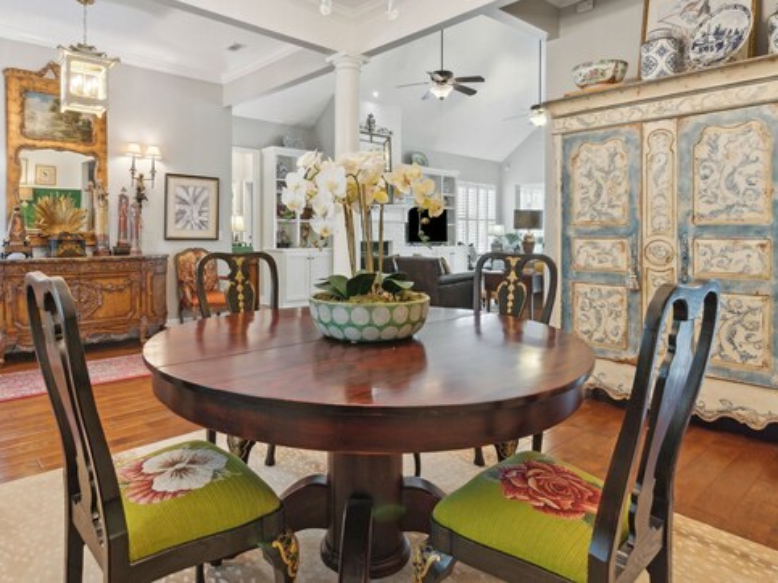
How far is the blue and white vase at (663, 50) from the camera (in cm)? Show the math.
Edge pixels: (661, 27), (661, 77)
Physical size ≈ 30.4 cm
Apparent size = 77 − 27 = 50 px
Focal length ≈ 520 px
Distance from the camera = focal length × physical size / apparent size = 520 × 30.4 / 50 = 316.2 cm
